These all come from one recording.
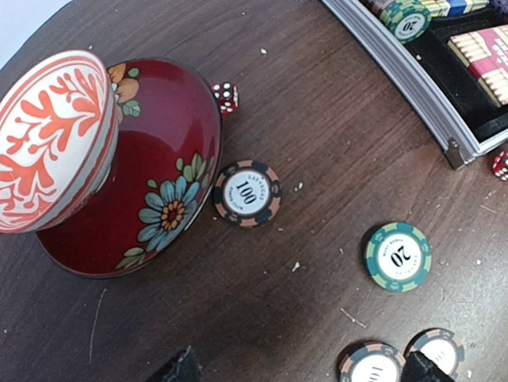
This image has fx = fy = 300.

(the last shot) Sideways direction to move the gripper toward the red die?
right
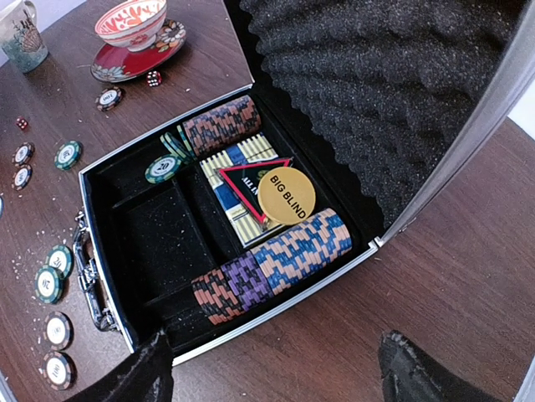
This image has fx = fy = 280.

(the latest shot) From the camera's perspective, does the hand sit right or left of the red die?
right
